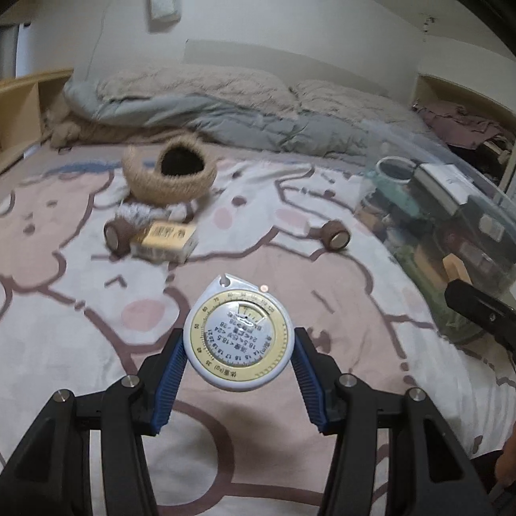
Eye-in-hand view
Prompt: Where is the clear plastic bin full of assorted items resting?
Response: on the bed

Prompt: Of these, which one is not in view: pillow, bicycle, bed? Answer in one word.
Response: Bicycle

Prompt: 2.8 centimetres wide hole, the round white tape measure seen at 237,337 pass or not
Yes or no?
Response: no

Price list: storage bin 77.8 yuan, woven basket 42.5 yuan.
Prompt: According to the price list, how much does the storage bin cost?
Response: The storage bin costs 77.8 yuan.

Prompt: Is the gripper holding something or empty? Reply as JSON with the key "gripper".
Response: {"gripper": "holding something"}

